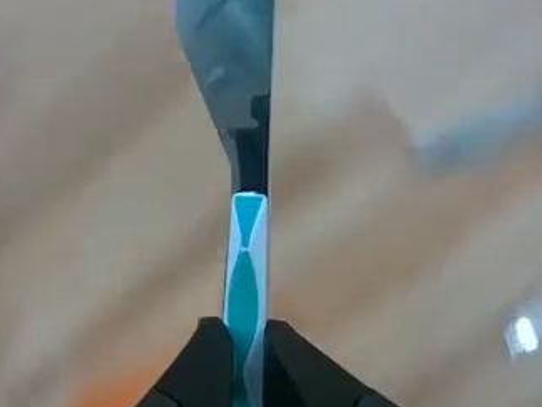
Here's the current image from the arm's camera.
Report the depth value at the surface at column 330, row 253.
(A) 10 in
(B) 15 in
A
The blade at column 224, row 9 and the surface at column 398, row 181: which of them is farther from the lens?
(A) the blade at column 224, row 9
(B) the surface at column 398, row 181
B
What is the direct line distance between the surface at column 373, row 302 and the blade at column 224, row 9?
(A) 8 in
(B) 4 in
A
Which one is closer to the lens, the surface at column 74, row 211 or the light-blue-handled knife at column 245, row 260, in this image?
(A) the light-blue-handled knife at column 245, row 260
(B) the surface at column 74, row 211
A
